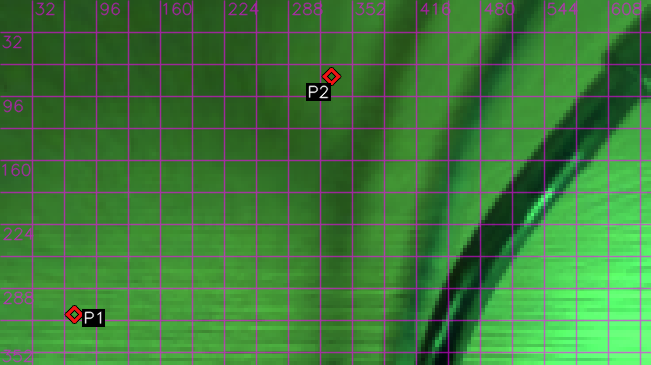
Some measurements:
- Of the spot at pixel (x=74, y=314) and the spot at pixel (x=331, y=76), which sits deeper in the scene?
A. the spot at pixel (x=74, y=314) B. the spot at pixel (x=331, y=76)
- A.
